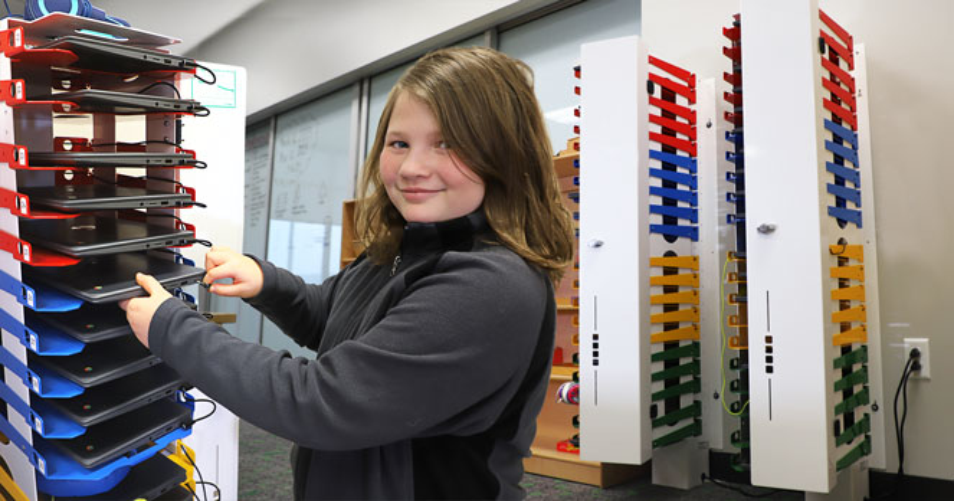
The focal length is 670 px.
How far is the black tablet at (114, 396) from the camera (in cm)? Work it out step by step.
Edges: (63, 413), (179, 376)
Actual span: about 16.6 cm
Apparent span = sqrt((179 - 63)^2 + (413 - 376)^2) = 122 px
Depth = focal length * actual span / apparent span = 670 * 16.6 / 122 = 91.2 cm
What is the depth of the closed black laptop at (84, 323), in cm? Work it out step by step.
Edges: (31, 319), (122, 311)
Actual span: about 11.9 cm
Apparent span = sqrt((122 - 31)^2 + (319 - 311)^2) = 91 px
Depth = focal length * actual span / apparent span = 670 * 11.9 / 91 = 87.6 cm
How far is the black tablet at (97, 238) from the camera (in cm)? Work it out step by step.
Edges: (27, 241), (193, 230)
Actual span: about 22.5 cm
Apparent span = sqrt((193 - 27)^2 + (241 - 230)^2) = 166 px
Depth = focal length * actual span / apparent span = 670 * 22.5 / 166 = 90.8 cm
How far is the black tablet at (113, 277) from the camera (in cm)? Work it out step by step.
Edges: (23, 272), (203, 270)
Actual span: about 23.7 cm
Apparent span = sqrt((203 - 23)^2 + (272 - 270)^2) = 180 px
Depth = focal length * actual span / apparent span = 670 * 23.7 / 180 = 88.2 cm
